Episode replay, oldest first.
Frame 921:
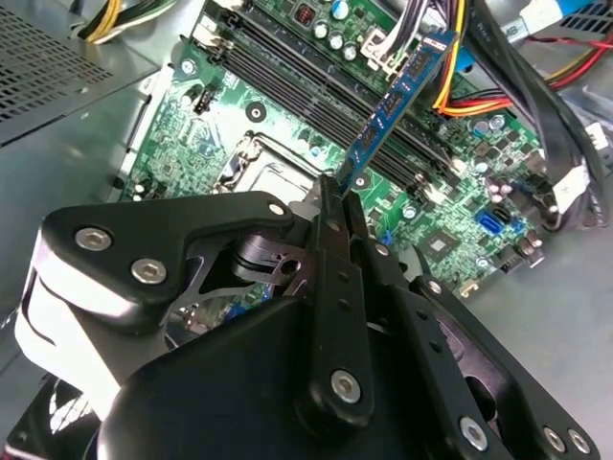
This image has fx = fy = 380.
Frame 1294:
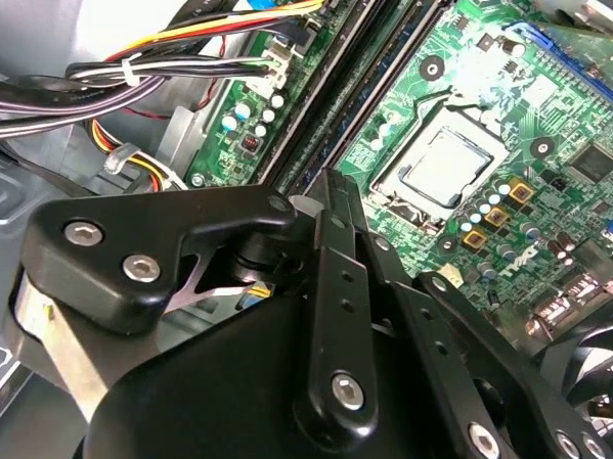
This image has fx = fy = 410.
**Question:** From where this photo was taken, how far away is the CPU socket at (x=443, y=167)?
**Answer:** About 21.7 cm

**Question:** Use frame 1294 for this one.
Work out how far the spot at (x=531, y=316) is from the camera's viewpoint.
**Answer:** About 27.3 cm

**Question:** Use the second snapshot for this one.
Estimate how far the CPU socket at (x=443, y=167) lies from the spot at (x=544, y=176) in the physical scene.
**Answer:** About 5.8 cm

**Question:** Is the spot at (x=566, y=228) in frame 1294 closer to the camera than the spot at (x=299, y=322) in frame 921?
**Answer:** No

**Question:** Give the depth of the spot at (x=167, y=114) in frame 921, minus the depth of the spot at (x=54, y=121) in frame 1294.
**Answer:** 7.0 cm

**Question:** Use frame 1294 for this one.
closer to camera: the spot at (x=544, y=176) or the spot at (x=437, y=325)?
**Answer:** The spot at (x=437, y=325)

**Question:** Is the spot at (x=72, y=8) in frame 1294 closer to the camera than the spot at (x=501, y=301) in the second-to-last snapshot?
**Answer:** Yes

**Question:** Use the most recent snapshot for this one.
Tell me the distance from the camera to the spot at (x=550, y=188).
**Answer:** About 22.6 cm

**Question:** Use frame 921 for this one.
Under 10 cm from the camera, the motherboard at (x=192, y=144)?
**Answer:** No

